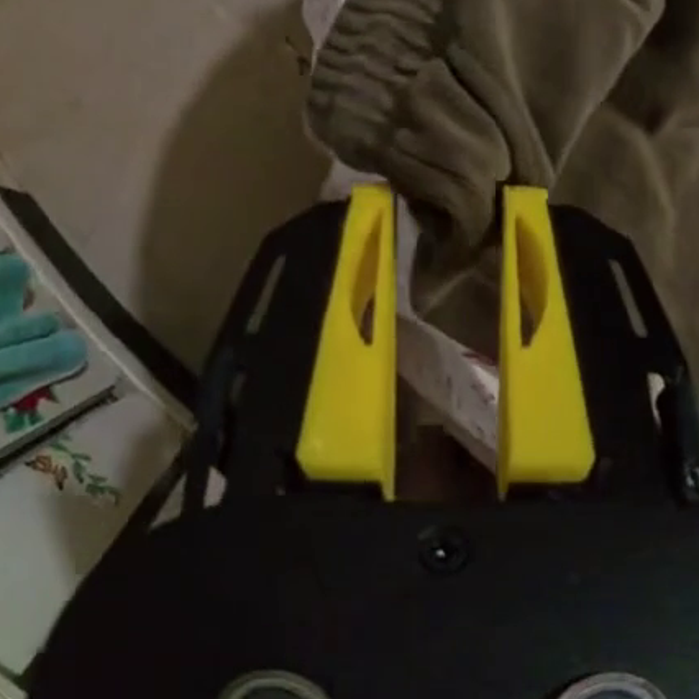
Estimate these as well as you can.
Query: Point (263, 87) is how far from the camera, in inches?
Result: 45.4 inches
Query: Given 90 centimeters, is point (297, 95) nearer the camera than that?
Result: No
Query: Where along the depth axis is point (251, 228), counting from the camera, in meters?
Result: 1.228 meters
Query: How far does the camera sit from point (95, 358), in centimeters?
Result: 81.7 centimeters
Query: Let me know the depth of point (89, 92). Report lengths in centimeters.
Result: 113.0 centimeters
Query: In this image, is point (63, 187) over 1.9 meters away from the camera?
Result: No
